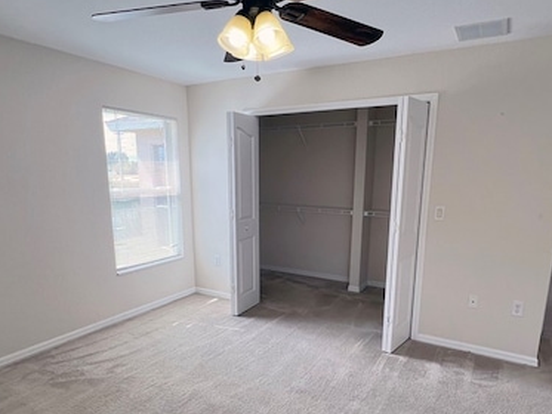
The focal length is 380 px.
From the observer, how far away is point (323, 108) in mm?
3662

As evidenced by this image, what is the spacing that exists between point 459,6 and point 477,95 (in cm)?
87

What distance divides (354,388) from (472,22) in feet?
8.30

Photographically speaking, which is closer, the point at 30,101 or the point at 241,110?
the point at 30,101

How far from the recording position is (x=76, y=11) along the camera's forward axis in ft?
8.09

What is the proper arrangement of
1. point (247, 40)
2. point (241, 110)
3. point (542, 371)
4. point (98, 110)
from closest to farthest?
point (247, 40) → point (542, 371) → point (98, 110) → point (241, 110)

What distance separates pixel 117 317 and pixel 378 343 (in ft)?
8.30

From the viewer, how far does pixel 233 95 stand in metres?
4.23

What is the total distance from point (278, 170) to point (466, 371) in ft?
11.9

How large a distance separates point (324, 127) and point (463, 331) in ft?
9.99

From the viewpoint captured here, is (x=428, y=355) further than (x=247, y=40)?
Yes

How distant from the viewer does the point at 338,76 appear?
358 centimetres

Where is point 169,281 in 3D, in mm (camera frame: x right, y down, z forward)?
(-1227, 885, 4305)

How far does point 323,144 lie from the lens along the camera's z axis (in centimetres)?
516

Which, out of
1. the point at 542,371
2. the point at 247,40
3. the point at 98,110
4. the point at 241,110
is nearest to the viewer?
the point at 247,40

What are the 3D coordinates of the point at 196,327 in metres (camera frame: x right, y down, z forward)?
(-0.77, 1.19, 3.56)

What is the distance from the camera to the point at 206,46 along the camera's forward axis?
3.11 metres

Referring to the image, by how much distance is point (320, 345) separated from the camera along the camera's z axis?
3.17 m

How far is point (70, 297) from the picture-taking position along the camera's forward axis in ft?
10.7

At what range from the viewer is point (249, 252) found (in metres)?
4.08

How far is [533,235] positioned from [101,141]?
12.1 ft

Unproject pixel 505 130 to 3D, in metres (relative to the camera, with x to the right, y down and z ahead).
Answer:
(1.71, -0.55, 2.87)

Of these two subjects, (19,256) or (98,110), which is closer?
(19,256)
